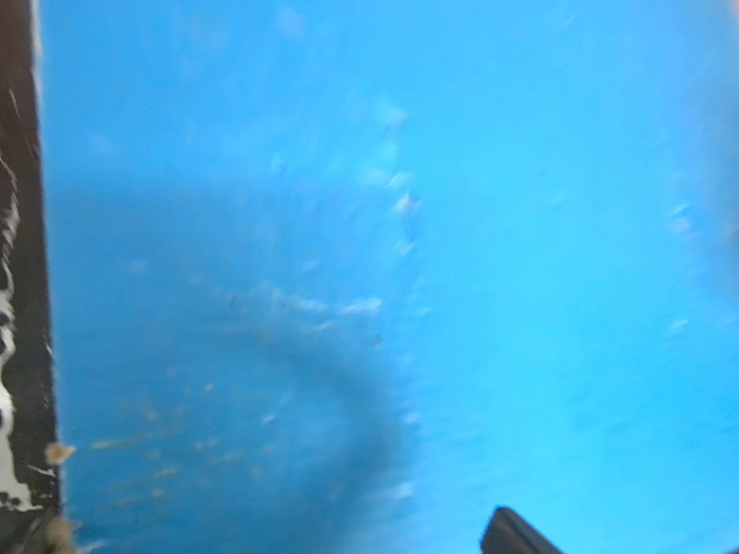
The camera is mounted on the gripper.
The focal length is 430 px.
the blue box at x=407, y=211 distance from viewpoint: 5 in
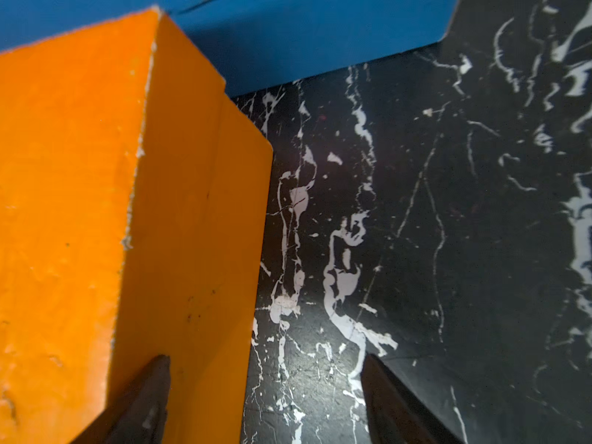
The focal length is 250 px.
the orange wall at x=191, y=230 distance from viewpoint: 4 in
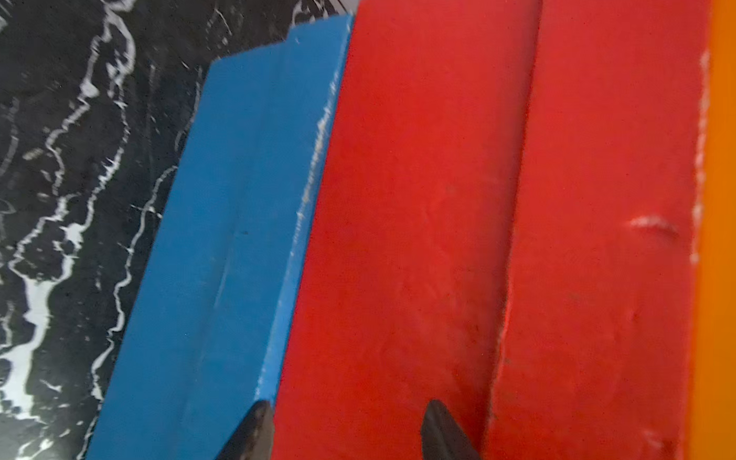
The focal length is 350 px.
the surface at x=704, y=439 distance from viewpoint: 3 in
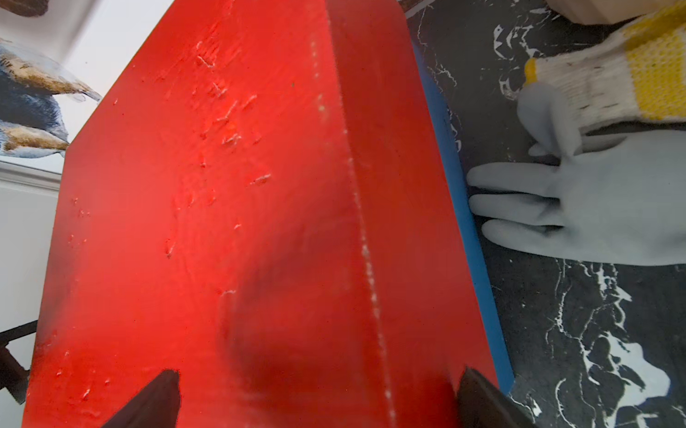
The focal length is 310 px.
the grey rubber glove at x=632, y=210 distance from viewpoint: 9 in
